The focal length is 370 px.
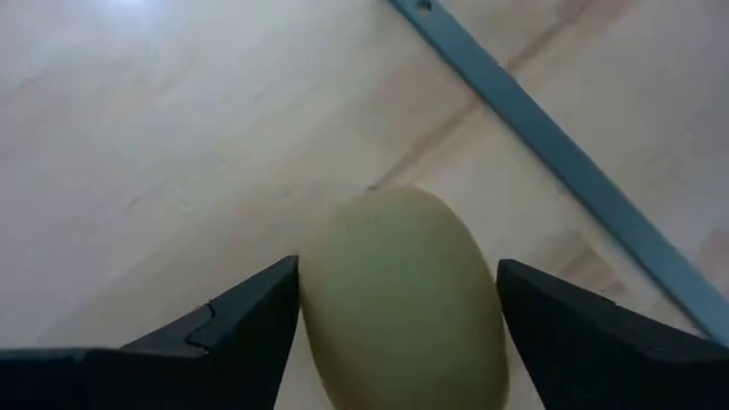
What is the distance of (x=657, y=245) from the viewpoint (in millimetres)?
143

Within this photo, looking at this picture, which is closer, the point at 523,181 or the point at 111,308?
the point at 111,308

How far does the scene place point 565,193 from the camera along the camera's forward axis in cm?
14.5

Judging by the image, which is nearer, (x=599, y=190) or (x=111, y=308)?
(x=111, y=308)

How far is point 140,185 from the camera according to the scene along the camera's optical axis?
0.12 metres

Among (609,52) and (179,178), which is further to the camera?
(609,52)

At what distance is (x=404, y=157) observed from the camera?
138 mm

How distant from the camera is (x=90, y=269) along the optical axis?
11.7 centimetres

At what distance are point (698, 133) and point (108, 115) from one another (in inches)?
9.15

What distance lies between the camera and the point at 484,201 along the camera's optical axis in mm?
140

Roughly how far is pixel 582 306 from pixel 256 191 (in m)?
0.10

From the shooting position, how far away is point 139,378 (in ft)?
0.14

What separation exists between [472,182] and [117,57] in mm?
136

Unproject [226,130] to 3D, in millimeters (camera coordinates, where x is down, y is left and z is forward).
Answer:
(-28, 50, 131)

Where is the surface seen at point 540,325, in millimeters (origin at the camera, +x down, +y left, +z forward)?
(27, -40, 85)

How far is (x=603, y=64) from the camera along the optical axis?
0.513ft

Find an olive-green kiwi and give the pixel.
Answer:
(398, 319)

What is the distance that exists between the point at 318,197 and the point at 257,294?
0.189ft
